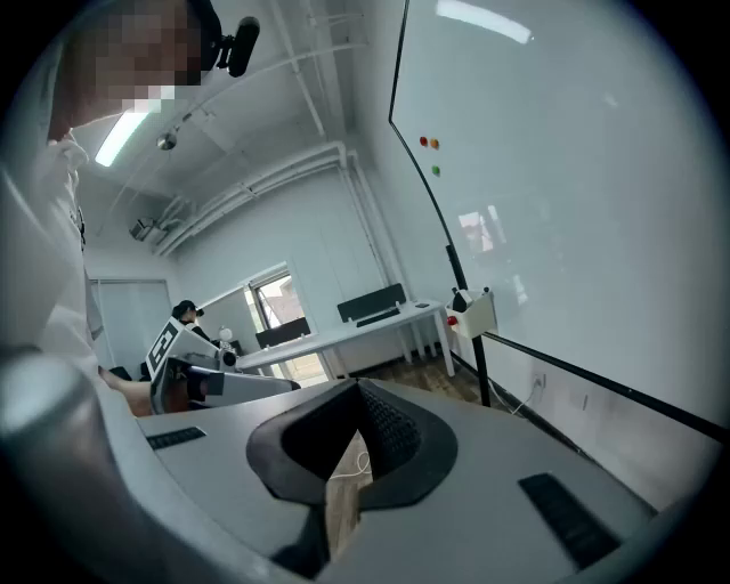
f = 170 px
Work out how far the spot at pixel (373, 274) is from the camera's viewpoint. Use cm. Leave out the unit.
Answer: 215.6
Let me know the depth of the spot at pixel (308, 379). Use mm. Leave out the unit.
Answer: 2367
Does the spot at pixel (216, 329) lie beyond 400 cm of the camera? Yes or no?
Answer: no
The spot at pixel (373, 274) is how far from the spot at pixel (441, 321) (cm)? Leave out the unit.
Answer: 102.1
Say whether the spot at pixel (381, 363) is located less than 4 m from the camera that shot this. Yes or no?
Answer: yes
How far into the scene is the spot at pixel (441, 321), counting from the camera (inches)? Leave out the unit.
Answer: 58.9
